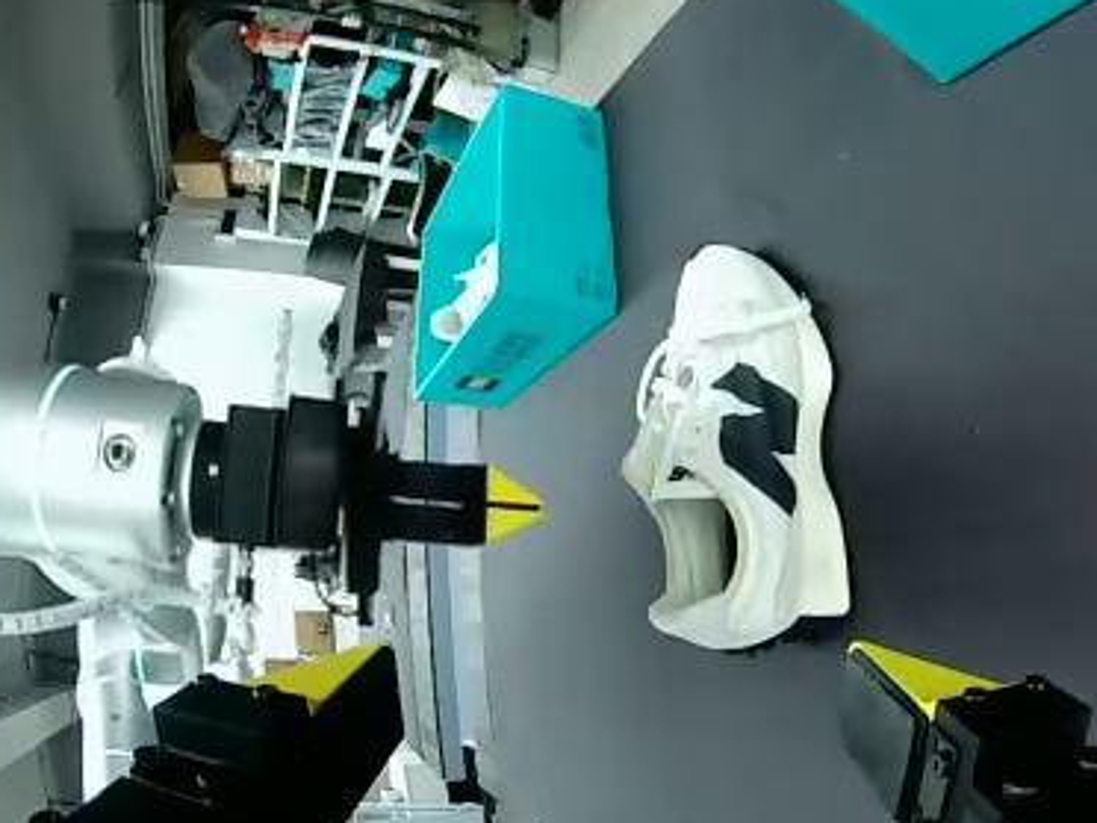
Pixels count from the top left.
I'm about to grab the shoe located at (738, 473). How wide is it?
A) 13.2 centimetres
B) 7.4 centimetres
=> A) 13.2 centimetres
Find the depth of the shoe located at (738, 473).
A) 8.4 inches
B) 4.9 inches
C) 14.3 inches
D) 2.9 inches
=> C) 14.3 inches
